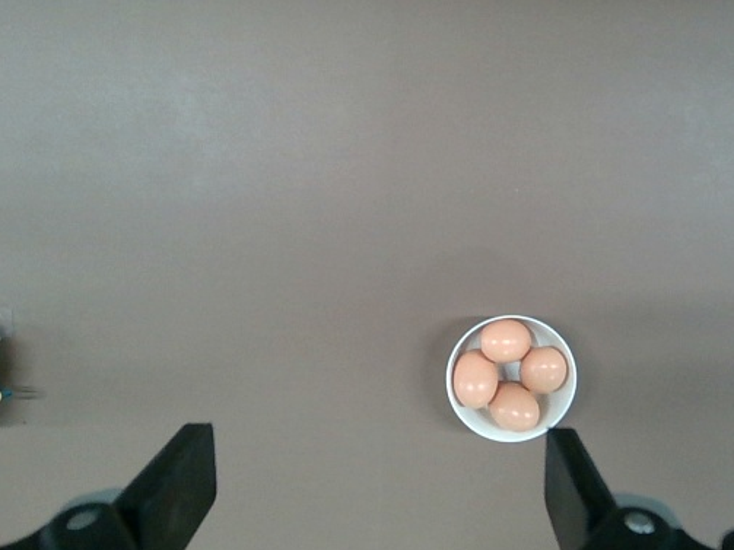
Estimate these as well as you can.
[request] Is the claim 'the tan egg at (x=514, y=407) is not on the left side of the photo' correct?
[reply] yes
[request] Suppose a fan blew on the white bowl at (x=553, y=406) from the side that faces the centre of the picture. Which way would it get pushed, right or left?
[reply] right
[request] If only the left half of the picture were kept, would the tan egg at (x=514, y=407) be cropped out?
[reply] yes
